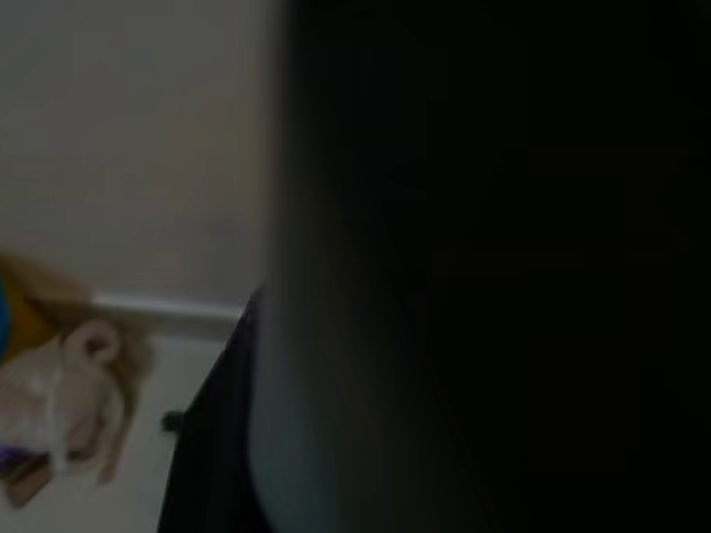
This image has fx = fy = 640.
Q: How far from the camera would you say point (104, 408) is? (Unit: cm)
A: 95.4 centimeters
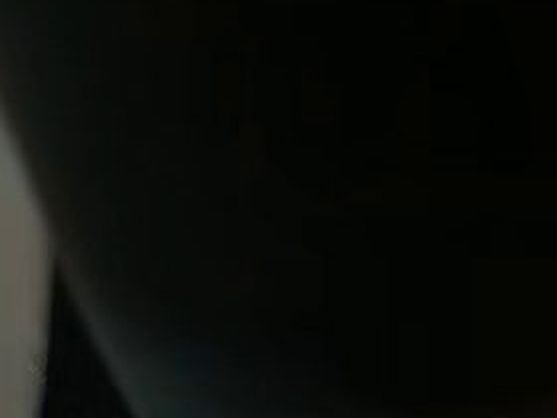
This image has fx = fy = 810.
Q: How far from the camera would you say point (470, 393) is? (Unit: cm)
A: 6.8 centimeters
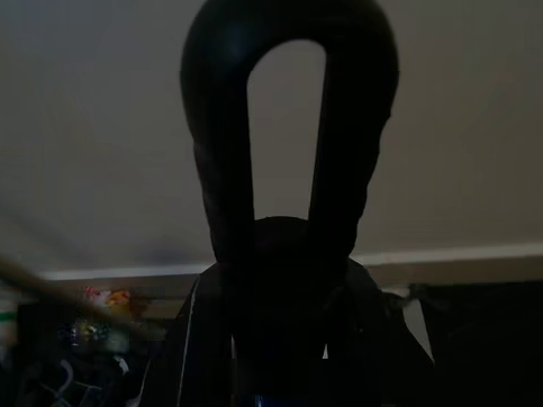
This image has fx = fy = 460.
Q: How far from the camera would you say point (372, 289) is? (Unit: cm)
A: 8.2 centimeters
